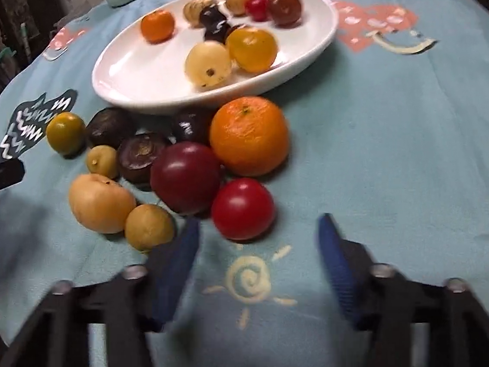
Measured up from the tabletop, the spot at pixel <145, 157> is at 17 mm.
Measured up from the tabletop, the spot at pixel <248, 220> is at 17 mm.
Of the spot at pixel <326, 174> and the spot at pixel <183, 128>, the spot at pixel <326, 174> is lower.
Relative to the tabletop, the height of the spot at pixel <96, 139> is 17 mm.
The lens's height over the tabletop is 131 mm.
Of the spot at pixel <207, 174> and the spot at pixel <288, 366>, the spot at pixel <207, 174> is higher.
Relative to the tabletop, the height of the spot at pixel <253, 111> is 34 mm.
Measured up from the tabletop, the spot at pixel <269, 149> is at 22 mm.
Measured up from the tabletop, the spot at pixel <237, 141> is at 28 mm.
